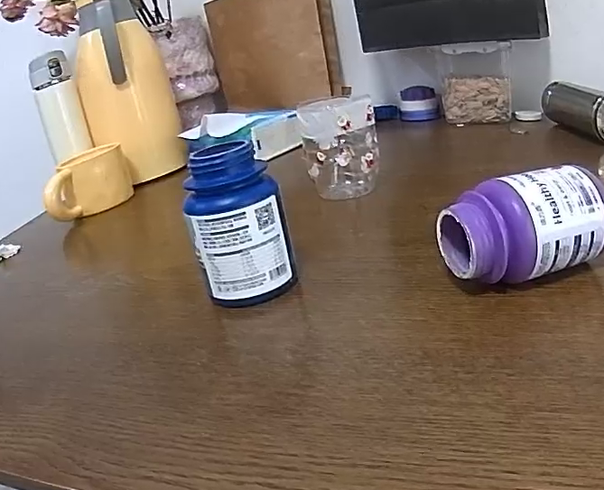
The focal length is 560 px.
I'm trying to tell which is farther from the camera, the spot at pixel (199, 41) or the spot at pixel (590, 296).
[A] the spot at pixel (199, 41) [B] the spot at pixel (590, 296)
A

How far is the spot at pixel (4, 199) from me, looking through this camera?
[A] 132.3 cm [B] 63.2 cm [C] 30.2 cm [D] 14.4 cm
A

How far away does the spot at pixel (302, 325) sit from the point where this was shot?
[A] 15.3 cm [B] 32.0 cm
B

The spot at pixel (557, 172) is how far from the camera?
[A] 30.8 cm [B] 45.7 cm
A

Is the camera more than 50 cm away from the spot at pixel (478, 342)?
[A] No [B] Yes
A

